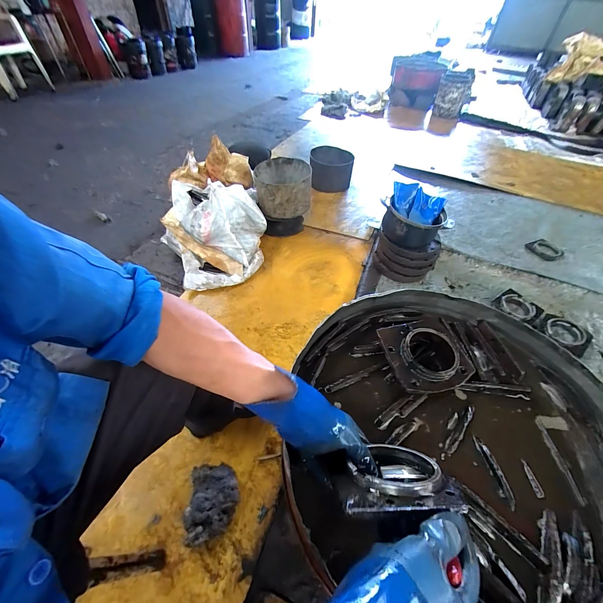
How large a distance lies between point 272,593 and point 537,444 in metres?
0.635

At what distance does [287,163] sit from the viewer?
4.683 feet

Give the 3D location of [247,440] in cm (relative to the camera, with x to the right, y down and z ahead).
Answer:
(-15.8, 40.8, 81.6)

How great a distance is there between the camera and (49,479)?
0.342 m

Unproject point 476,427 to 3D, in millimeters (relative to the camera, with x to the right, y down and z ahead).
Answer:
(315, 226, 500)

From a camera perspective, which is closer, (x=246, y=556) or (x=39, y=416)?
(x=39, y=416)

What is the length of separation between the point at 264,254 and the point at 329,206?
58.6cm

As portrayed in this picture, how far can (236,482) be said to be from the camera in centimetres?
73.3

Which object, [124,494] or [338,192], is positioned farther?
[338,192]

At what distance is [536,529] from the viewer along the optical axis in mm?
403

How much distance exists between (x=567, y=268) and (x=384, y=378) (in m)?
1.424

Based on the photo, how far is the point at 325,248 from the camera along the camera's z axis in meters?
1.428

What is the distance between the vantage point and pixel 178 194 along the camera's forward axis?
1158mm

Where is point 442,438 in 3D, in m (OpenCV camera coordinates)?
(0.248, 0.241, 0.491)

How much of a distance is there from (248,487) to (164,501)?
0.698ft

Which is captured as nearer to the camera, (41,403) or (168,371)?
(41,403)

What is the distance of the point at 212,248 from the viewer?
1.210 metres

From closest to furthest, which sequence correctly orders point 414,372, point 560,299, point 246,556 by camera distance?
point 414,372 < point 246,556 < point 560,299

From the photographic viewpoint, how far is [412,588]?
216mm

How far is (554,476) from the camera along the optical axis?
45.0cm

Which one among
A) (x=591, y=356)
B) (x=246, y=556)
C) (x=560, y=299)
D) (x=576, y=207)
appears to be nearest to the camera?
(x=246, y=556)

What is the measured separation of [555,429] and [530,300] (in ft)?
2.826

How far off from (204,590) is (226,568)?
0.056 metres
